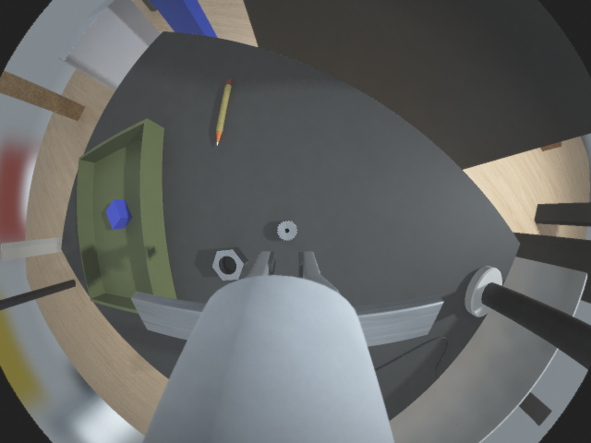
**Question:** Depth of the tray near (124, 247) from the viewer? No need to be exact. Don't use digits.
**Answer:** twenty-seven centimetres

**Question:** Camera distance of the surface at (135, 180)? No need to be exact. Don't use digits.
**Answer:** twenty-seven centimetres

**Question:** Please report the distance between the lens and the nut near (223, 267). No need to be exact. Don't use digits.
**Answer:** twenty-five centimetres

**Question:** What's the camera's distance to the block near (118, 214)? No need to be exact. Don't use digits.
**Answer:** twenty-four centimetres

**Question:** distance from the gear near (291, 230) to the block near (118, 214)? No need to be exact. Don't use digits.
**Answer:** twenty-eight centimetres

